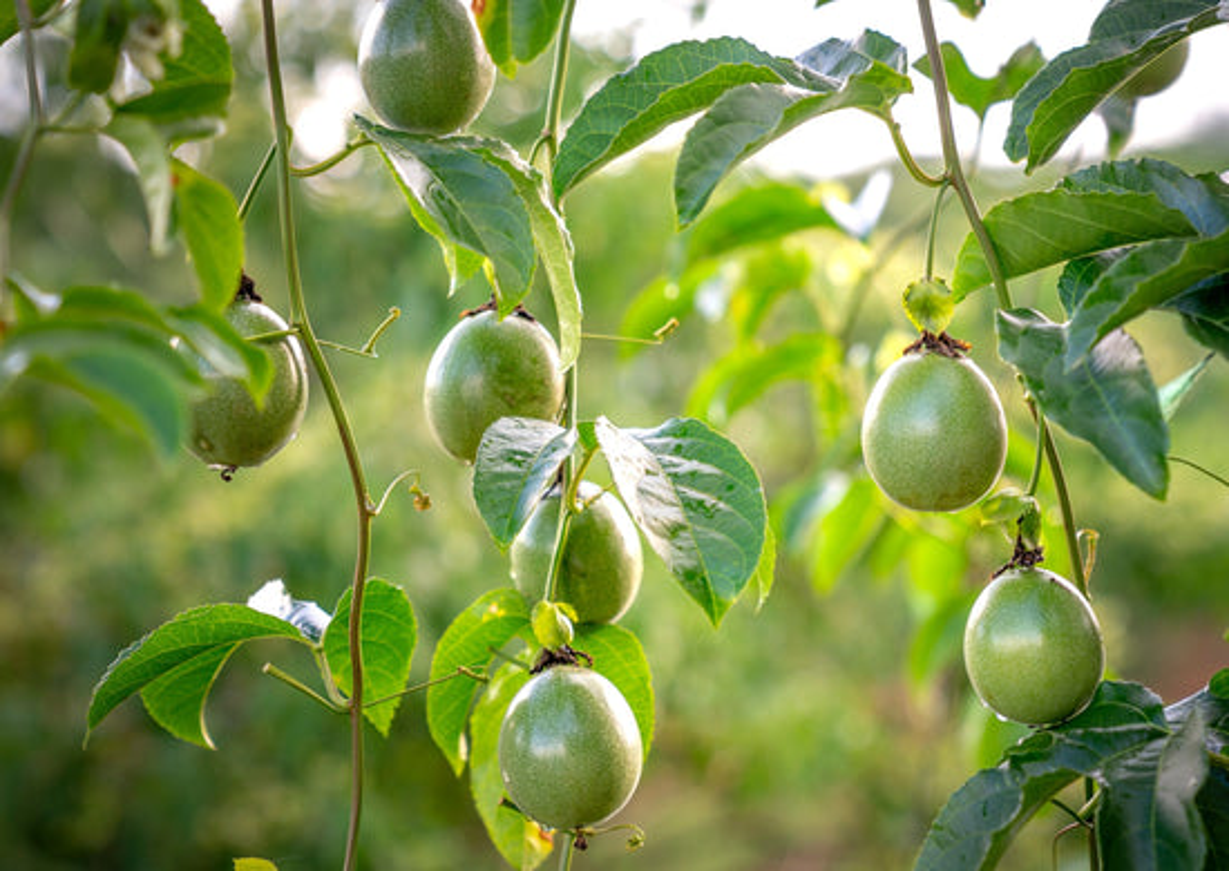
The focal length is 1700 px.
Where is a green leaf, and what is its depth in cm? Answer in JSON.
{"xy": [662, 99], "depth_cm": 62.7}
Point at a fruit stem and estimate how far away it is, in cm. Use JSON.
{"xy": [932, 231], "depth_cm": 65.6}
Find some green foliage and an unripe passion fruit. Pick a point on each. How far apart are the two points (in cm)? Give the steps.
Green foliage: at (182, 666), depth ≈ 71.9 cm
Unripe passion fruit: at (237, 407), depth ≈ 66.7 cm
Offset across the image ≈ 11.5 cm
Depth offset = 71.9 − 66.7 = 5.2 cm
Total distance = √(offset across the image² + depth offset²) = √(11.5² + 5.2²) = 12.6 cm
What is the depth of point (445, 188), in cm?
64.3
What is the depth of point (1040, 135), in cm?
66.8
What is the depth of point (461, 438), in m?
0.73
